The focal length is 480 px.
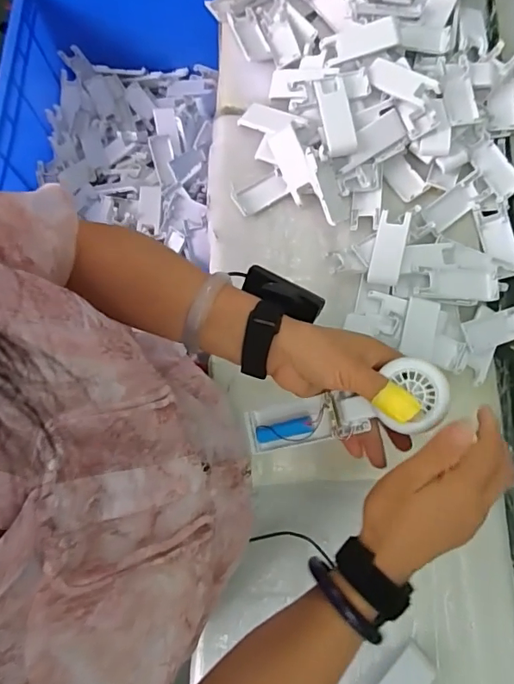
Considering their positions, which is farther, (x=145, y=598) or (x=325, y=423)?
(x=325, y=423)

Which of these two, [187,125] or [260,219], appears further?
[187,125]

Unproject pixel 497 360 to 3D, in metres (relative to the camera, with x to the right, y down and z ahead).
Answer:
(0.303, 0.023, 0.607)

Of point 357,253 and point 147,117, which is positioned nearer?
point 357,253

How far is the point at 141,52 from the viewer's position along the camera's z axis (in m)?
0.900

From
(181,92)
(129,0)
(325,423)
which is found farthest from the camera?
(181,92)

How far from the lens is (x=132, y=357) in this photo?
0.359 meters

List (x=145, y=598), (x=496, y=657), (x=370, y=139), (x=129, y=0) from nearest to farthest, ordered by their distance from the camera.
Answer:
(x=145, y=598) < (x=496, y=657) < (x=370, y=139) < (x=129, y=0)

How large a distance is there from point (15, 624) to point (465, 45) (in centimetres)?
79.7

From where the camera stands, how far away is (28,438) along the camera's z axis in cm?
24.9

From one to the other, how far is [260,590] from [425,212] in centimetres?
51.2

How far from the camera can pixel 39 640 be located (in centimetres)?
23.8

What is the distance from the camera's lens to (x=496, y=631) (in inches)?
20.99

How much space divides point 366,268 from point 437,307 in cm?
10.0

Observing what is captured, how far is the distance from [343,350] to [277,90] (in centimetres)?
46.4

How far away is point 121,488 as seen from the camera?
29.5cm

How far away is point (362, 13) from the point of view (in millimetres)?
655

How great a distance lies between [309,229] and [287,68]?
22.6cm

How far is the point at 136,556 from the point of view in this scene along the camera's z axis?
0.286m

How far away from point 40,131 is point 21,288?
0.716 m

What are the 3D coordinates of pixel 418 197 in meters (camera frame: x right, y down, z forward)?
(0.215, -0.192, 0.640)

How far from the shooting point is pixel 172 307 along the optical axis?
38.8 cm

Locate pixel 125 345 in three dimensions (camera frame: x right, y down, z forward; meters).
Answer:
(-0.099, 0.003, 0.364)
